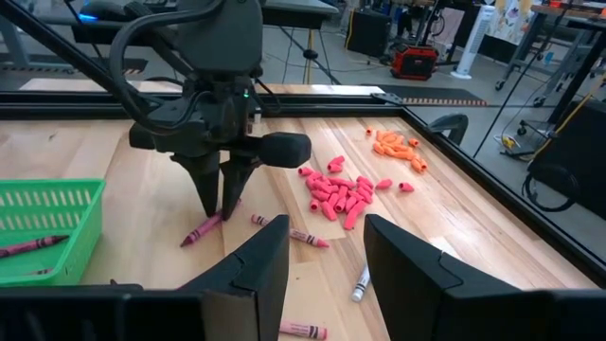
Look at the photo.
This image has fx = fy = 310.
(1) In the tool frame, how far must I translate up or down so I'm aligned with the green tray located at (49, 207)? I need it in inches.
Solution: The up/down offset of the green tray located at (49, 207) from the tool axis, in gripper coordinates, is 3.1 inches down.
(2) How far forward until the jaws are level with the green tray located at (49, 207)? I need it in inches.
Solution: Looks like 6.4 inches.
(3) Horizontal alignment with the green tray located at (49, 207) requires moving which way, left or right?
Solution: Left, that's it.
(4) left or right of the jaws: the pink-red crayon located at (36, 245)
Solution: From what I can see, left.
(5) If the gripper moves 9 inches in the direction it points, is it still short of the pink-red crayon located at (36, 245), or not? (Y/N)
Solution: N
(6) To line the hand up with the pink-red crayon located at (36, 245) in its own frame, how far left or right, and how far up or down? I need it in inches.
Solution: Move the gripper 10.1 inches left and 4.2 inches down.
